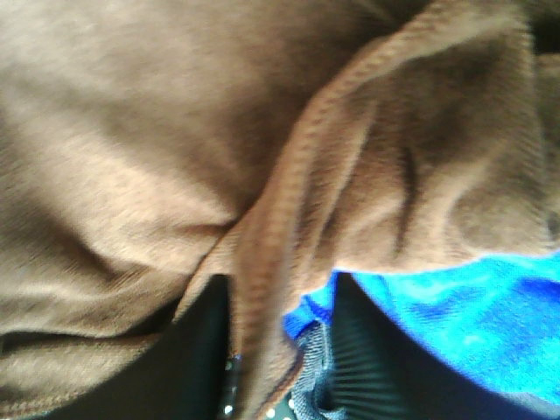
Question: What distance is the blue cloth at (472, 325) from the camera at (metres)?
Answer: Around 0.158 metres

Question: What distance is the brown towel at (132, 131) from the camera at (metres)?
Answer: Around 0.140 metres

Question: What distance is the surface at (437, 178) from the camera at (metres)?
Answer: Around 0.118 metres

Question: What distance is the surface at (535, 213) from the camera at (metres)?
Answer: Around 0.107 metres

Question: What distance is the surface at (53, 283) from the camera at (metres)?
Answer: Around 0.154 metres

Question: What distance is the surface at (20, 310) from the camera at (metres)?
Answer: Around 0.152 metres

